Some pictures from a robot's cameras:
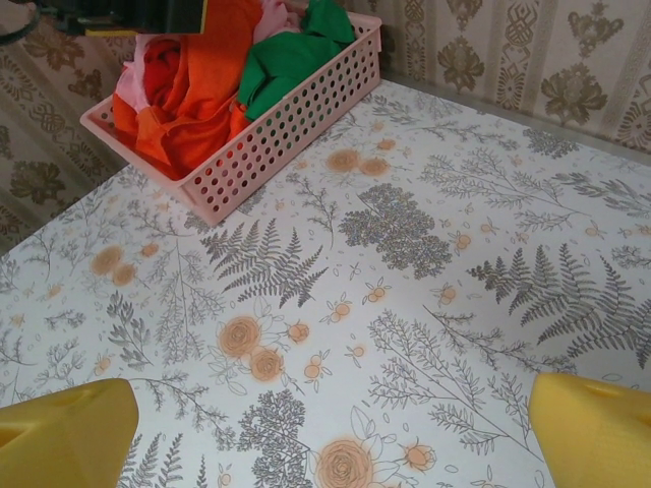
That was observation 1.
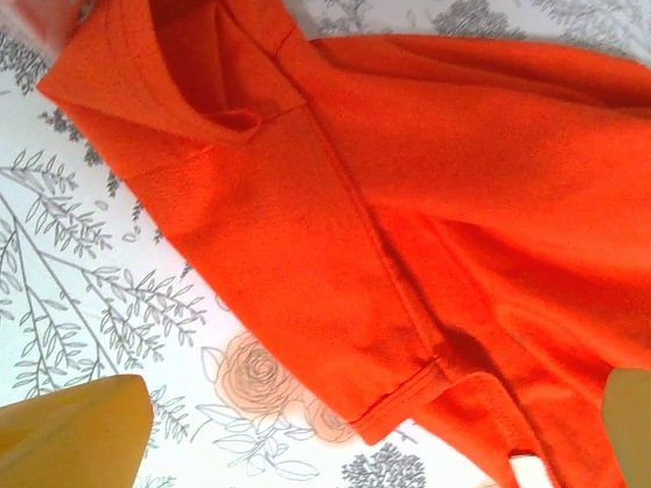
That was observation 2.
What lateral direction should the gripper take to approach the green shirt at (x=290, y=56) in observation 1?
Left
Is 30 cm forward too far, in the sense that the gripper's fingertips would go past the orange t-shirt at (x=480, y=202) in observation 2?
Yep
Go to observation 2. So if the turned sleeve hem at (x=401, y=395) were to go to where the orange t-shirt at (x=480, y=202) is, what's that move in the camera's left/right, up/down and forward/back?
3.9 cm to the right; 9.0 cm up; 0.7 cm forward
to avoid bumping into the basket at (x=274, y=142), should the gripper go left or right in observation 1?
Right
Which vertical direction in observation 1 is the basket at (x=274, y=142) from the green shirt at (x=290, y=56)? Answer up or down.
Down
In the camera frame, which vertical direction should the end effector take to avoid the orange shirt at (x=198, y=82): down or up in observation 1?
Down
